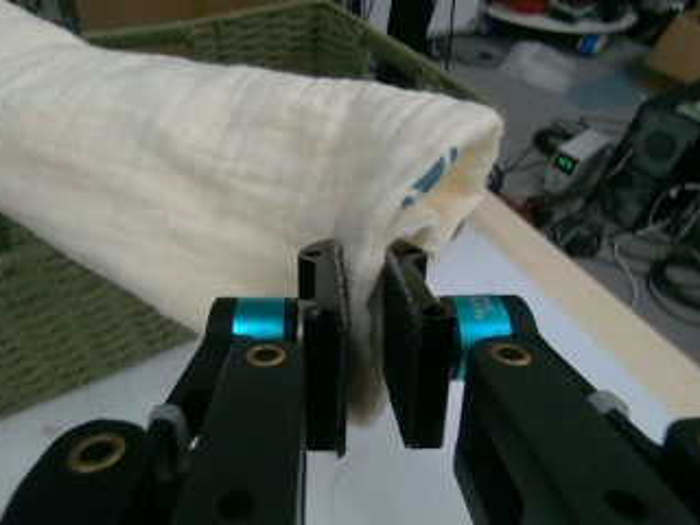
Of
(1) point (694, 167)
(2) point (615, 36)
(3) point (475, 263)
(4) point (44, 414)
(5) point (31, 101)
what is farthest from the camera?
(2) point (615, 36)

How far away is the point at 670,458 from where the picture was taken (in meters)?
0.057

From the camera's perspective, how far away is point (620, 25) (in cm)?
245.0

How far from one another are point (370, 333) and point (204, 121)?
7.3 cm

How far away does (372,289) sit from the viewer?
0.097 m

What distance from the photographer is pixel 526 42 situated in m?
2.330

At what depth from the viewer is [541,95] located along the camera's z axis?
84.57 inches

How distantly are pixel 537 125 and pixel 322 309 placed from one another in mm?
2100

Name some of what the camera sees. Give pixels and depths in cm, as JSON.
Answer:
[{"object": "cloth", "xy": [149, 141], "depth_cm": 12.7}]

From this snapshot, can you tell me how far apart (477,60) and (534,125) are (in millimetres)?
592

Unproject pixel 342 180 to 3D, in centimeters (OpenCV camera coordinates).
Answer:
(-0.2, -1.9, 11.1)

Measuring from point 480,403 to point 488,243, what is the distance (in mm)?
375

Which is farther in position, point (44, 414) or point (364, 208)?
point (44, 414)

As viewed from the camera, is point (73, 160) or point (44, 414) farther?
point (44, 414)

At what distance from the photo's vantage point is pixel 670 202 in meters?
1.438

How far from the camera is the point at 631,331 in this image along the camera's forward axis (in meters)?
0.386

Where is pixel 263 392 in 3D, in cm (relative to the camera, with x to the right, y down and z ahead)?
(-1.1, 1.6, 5.8)

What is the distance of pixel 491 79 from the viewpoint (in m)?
2.211
